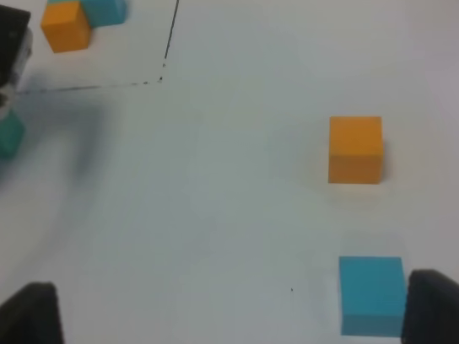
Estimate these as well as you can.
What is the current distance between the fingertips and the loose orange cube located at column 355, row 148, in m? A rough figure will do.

0.28 m.

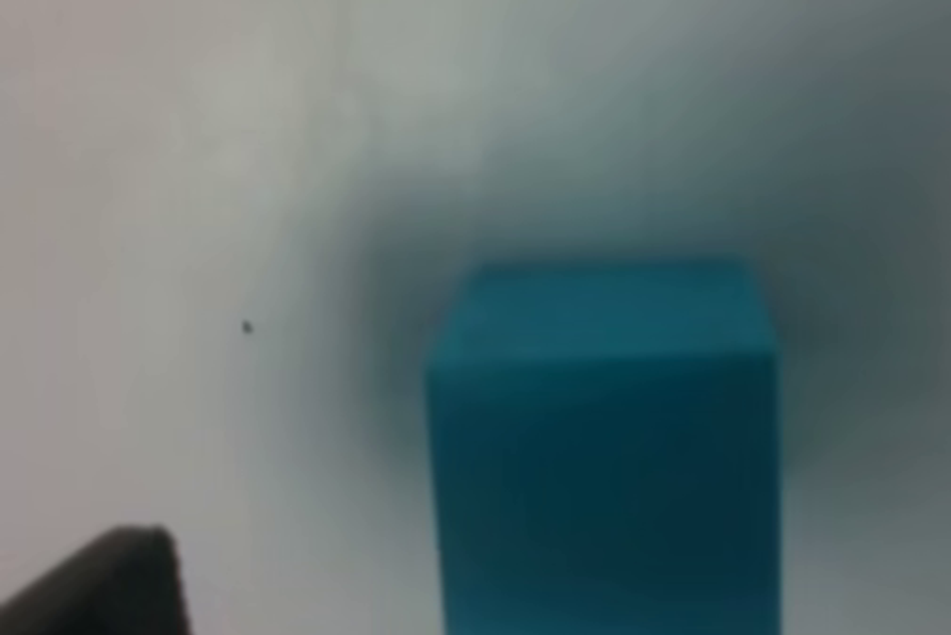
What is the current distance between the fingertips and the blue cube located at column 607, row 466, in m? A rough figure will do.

0.01 m.

